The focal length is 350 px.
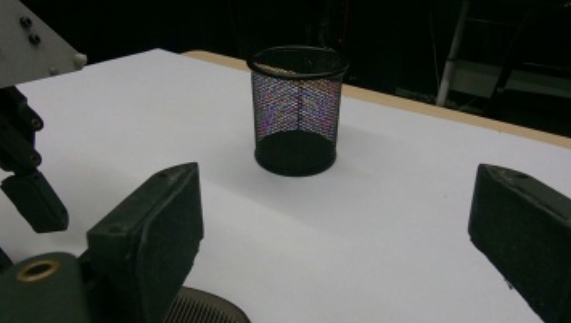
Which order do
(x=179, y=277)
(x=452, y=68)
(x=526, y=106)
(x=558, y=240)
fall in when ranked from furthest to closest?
(x=452, y=68)
(x=526, y=106)
(x=179, y=277)
(x=558, y=240)

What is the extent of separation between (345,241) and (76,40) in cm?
134.0

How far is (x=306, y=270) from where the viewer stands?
0.235 metres

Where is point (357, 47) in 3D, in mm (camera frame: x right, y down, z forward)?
(411, -646, 1952)

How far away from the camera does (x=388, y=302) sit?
0.213m

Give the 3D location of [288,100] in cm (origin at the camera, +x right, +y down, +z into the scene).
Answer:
(0.3, -5.0, 28.7)

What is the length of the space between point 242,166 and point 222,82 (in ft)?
0.768

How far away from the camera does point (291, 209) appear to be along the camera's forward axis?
288 mm

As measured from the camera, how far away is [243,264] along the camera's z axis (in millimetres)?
240

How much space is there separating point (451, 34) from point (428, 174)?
181.3 cm

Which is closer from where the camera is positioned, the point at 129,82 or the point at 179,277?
the point at 179,277

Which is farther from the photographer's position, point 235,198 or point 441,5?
point 441,5

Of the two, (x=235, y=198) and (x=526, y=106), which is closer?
(x=235, y=198)

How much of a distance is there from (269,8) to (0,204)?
62.04 inches

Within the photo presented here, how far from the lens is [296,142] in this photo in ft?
1.012

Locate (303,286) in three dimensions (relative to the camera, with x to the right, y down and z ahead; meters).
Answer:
(0.012, 0.081, 0.225)

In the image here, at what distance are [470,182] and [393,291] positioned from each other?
15.7cm

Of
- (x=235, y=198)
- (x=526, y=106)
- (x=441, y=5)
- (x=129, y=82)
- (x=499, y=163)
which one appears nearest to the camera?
(x=235, y=198)

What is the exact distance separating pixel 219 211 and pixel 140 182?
3.37 inches

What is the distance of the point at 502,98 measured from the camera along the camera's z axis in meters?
1.061

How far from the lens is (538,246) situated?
0.220 feet

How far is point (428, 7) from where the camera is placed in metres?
1.828

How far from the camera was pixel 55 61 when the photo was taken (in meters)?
0.168
